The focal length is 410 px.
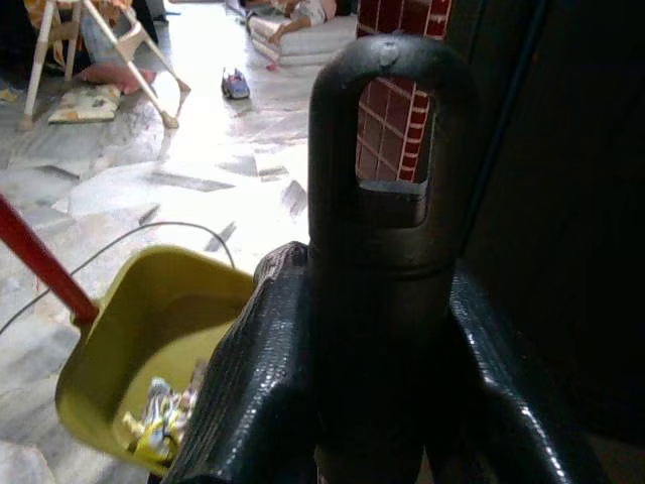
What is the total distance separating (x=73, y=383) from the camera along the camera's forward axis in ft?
1.42

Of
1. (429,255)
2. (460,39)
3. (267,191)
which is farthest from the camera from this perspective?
(267,191)

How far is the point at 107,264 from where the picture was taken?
1177 millimetres

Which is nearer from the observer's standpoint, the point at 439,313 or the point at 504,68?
the point at 439,313

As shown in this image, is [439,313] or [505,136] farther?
[505,136]

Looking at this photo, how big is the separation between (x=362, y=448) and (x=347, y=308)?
0.092 ft

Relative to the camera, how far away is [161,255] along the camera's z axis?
538mm

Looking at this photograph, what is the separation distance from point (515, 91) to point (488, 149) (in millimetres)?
80

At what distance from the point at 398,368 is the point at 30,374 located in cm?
110.7

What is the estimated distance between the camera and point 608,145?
50.7 cm

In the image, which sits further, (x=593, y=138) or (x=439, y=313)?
(x=593, y=138)

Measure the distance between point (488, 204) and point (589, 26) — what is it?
241 millimetres

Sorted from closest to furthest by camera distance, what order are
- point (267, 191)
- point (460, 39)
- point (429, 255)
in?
point (429, 255) < point (460, 39) < point (267, 191)

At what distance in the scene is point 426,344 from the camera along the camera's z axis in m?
0.06

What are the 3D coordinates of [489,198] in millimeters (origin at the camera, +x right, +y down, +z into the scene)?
(241, -56, 588)

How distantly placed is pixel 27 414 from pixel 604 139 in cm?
112.2

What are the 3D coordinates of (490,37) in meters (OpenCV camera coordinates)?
(0.189, -0.224, 0.458)

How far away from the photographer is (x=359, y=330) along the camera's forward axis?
61mm

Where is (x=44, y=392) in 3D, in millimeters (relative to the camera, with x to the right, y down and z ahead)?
(-596, 335, 876)

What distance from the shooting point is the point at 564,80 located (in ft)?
1.55

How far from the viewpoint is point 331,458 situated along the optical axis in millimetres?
75

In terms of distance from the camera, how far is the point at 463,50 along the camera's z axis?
0.47 meters

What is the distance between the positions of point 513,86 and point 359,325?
519 millimetres
